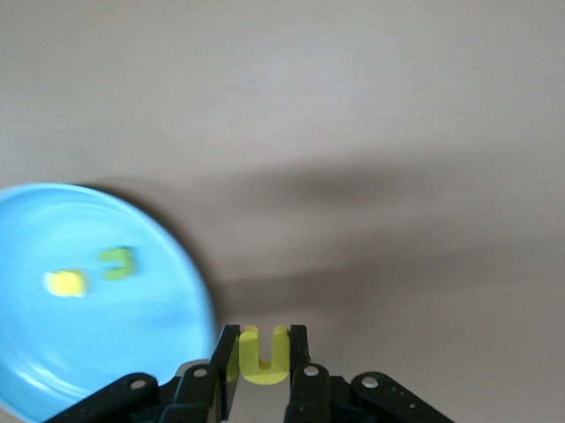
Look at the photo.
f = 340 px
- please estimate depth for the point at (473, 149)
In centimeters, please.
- ~21.5 centimeters
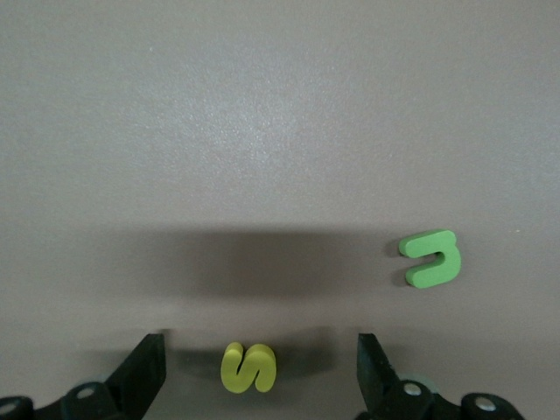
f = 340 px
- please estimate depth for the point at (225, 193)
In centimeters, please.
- ~15.1 centimeters
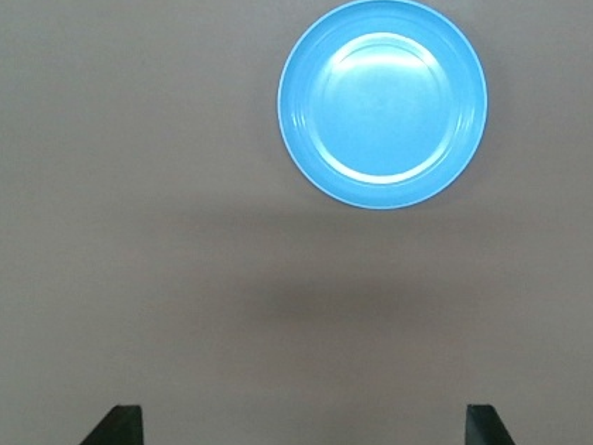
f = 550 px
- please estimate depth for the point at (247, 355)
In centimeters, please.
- ~61.3 centimeters
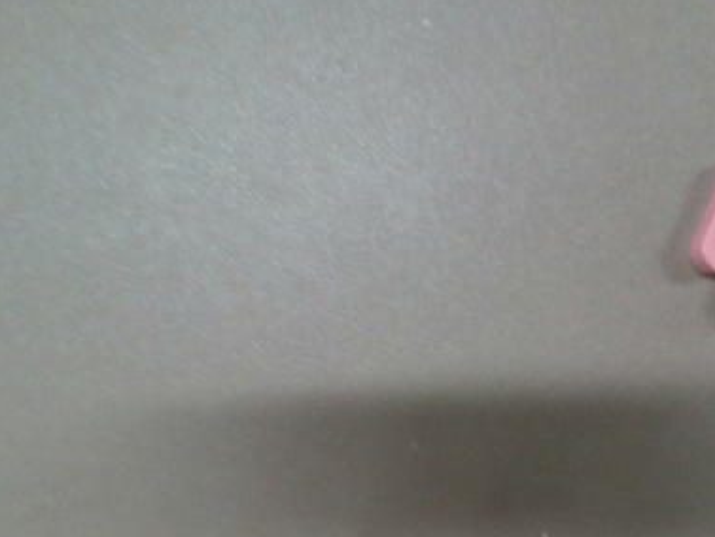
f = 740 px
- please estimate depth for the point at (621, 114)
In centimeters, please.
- ~15.1 centimeters
